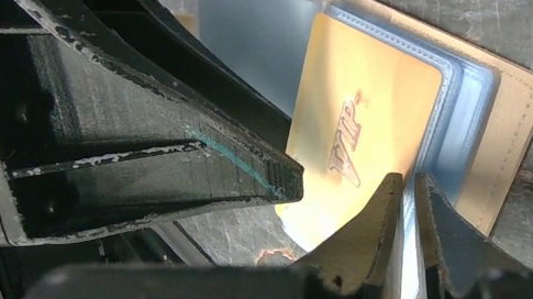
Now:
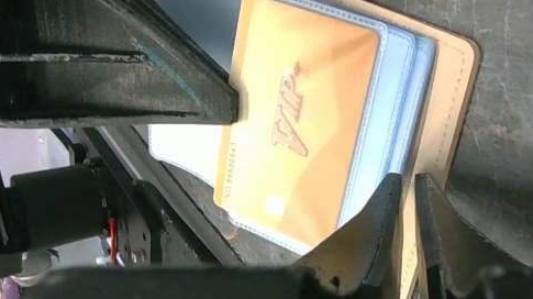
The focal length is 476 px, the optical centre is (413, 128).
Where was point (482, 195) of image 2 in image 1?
[515, 239]
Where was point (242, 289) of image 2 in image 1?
on the gripper
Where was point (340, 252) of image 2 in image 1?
on the gripper
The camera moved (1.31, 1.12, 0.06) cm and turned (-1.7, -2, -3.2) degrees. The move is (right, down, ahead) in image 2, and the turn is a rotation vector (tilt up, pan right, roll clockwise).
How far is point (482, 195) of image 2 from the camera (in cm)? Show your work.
Same point in image 1: (515, 239)
Lens distortion: small
Corrected for the turn = (515, 239) rotated by (1.7, 2, 3.2) degrees = (526, 231)
Disparity in x = 526 − 482 = 44 px
Pixels from centre = 526 − 413 = 113 px
Depth = (focal length × move right − pixels from centre × move ahead) ÷ disparity = (476 × 1.31 − 113 × 0.06) ÷ 44 = (623.56 − 6.78) ÷ 44 = 616.78 ÷ 44 = 14.0 cm
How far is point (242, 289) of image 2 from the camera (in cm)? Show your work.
Same point in image 1: it moves with the camera, so can't triangulate
Depth by eye ≈ 3.2 cm
